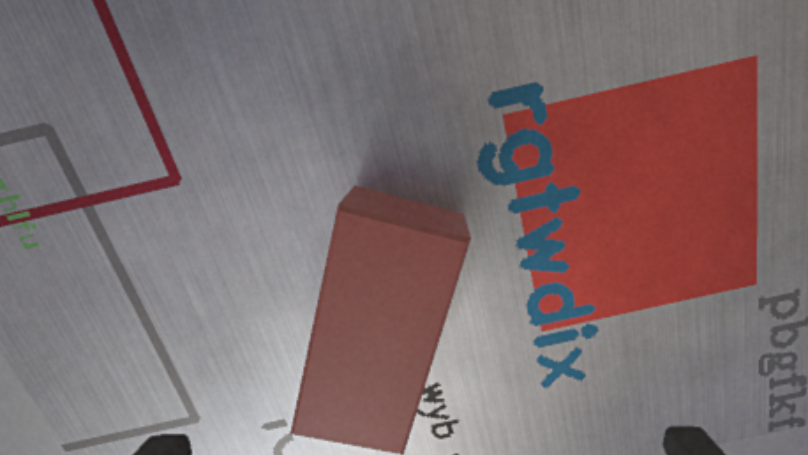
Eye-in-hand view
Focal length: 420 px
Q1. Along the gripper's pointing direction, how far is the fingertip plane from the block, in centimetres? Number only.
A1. 4.6

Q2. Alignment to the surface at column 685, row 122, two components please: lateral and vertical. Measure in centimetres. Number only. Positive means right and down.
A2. (+8.4, -5.4)

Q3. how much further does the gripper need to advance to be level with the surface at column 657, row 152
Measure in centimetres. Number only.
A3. 7.7

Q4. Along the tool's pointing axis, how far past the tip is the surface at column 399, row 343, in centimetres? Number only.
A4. 4.6

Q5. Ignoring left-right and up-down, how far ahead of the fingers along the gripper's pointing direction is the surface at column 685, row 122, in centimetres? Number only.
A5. 7.7

